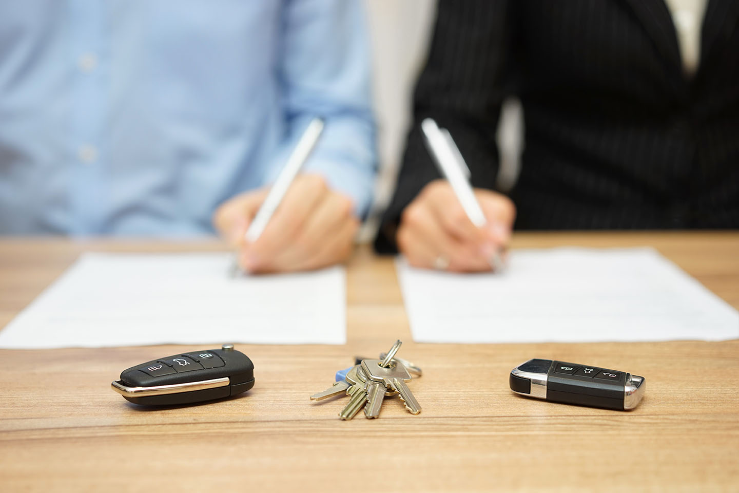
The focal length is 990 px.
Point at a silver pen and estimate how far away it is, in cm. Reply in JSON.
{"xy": [284, 183], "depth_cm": 71.2}
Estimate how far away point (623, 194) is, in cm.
89.8
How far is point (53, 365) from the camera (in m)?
0.546
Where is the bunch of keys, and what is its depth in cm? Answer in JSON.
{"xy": [374, 385], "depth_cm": 50.8}
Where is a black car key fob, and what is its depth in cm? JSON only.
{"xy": [188, 377], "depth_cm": 49.1}
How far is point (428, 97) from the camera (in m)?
0.886
